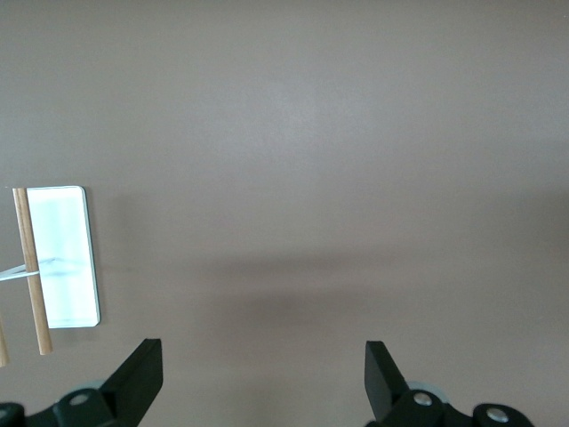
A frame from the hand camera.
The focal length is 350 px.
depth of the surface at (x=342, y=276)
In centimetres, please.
57
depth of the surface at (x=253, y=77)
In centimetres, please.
53
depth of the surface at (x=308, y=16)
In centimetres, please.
52
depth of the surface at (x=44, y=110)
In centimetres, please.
55
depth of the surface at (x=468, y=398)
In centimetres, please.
60
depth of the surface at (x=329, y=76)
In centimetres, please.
53
